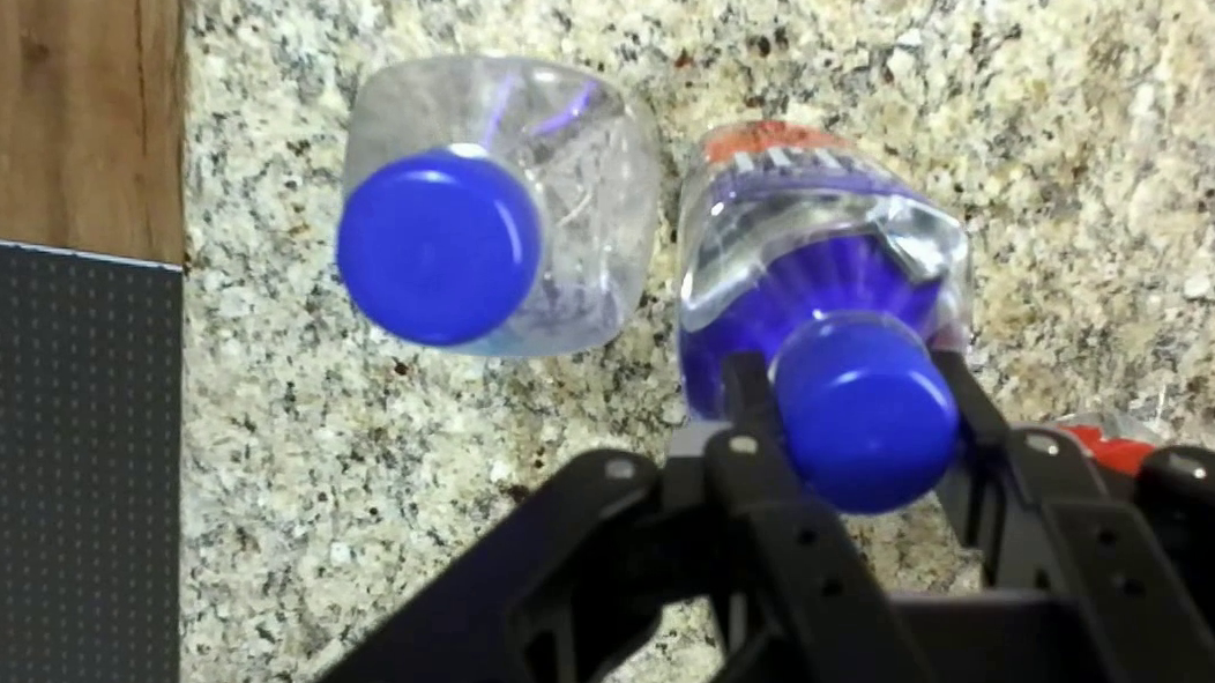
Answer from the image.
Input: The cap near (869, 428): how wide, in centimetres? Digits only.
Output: 2.7
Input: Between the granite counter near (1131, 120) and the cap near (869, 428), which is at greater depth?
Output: granite counter
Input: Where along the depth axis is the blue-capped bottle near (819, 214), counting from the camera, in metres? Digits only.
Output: 0.165
